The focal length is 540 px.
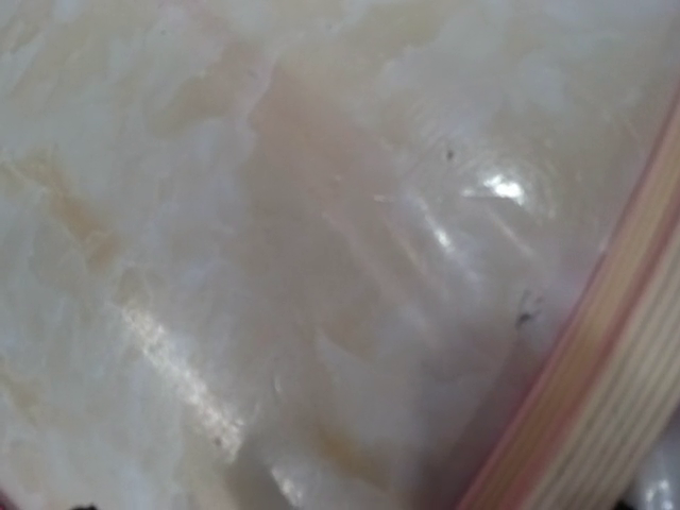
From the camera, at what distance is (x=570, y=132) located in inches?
4.07

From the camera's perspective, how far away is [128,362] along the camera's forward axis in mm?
130

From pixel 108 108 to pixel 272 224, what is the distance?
6.1 cm

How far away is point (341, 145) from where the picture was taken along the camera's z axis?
11.8 cm

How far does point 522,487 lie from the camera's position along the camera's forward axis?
97 millimetres

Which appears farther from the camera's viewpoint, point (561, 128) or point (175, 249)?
point (175, 249)

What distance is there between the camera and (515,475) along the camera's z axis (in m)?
0.098

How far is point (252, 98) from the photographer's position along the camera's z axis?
12.6 cm

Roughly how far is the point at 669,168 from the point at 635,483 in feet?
0.201

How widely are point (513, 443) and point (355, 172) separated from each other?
0.213ft

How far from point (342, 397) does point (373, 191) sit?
0.044 m

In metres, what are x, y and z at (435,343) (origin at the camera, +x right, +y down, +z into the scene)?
(0.020, 0.018, 0.108)

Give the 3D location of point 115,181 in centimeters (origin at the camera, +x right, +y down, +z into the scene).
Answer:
(-5.8, -2.0, 13.6)

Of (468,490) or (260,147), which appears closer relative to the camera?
(468,490)

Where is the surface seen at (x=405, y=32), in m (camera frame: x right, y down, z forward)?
(0.016, -0.050, 0.116)

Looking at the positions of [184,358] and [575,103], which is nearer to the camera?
[575,103]

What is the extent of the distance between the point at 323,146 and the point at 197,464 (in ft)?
0.262

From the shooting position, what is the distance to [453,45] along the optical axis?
0.112 metres

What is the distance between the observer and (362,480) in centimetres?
10.9

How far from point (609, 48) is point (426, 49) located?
39 mm

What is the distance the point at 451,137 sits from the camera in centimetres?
11.1
